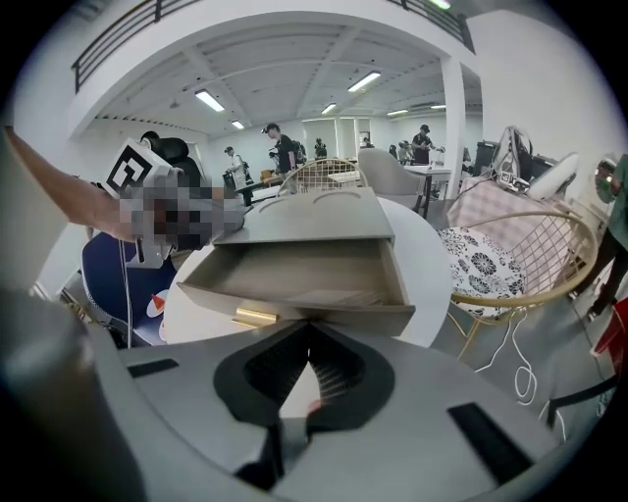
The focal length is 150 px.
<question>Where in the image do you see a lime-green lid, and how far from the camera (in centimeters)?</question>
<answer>No lime-green lid visible.</answer>
<question>What's the distance from my viewpoint to the surface at <347, 270>?</question>
<answer>15.8 cm.</answer>
<question>How far does the camera sit from the brass handle?</question>
<answer>11.4 cm.</answer>
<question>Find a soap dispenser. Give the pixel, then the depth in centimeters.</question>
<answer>Not found.</answer>
